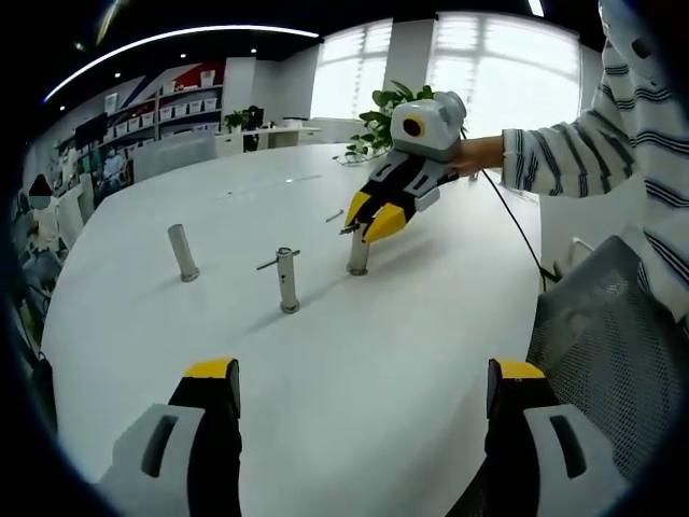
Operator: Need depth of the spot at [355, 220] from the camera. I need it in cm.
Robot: Roughly 23.8 centimeters.
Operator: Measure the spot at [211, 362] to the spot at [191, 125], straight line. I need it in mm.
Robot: Roughly 5026 millimeters.
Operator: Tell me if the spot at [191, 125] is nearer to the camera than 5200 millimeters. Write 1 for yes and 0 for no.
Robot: 1
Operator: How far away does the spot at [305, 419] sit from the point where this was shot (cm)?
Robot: Roughly 12.6 centimeters.
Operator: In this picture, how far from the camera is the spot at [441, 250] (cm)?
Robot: Roughly 33.4 centimeters.
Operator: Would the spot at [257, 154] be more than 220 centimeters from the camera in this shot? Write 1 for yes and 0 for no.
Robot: 0
